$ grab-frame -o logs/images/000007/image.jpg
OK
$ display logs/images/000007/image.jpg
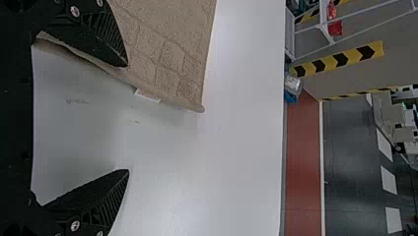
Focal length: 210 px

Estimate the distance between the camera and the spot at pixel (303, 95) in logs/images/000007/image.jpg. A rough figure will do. 8 ft
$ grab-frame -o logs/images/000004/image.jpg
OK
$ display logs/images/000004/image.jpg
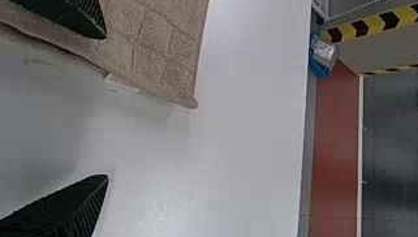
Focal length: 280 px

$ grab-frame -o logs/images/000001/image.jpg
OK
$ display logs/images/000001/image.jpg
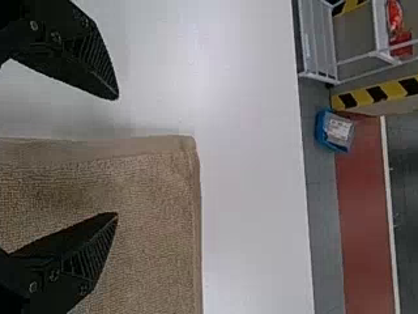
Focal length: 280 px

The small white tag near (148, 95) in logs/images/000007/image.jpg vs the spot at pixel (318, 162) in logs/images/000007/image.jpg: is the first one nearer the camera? yes
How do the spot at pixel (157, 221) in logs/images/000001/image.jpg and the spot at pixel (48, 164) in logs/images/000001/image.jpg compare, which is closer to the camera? the spot at pixel (48, 164) in logs/images/000001/image.jpg
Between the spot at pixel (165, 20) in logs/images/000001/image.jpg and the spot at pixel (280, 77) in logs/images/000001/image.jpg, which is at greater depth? the spot at pixel (280, 77) in logs/images/000001/image.jpg
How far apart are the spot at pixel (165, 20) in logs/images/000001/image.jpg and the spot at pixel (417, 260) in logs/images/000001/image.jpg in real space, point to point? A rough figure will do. 12 ft
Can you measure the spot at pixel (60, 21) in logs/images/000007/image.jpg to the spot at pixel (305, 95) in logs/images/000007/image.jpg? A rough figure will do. 9 ft
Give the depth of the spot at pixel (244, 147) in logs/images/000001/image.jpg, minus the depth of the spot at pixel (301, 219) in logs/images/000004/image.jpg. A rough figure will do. -5 ft
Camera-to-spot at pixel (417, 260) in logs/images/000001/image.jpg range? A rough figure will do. 9 ft
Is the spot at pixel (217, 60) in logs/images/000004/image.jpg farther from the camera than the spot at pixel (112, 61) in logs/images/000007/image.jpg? yes
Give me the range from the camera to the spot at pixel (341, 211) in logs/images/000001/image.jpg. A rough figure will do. 6 ft
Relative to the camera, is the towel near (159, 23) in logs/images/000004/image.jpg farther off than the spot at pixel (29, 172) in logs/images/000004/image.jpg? yes
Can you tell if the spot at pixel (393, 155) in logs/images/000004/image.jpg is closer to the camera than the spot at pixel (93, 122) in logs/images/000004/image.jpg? no
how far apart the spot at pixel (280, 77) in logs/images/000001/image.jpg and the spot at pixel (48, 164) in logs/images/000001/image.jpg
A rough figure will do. 1 ft
